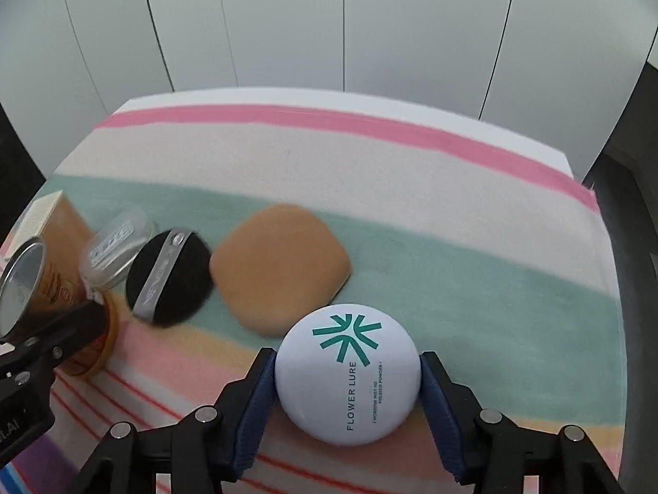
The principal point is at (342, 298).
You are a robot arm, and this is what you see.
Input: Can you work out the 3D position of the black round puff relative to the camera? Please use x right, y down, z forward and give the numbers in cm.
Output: -7.4, 0.3, 13.2
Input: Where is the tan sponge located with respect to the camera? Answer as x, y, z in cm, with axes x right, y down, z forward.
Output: -2.8, -0.6, 13.2
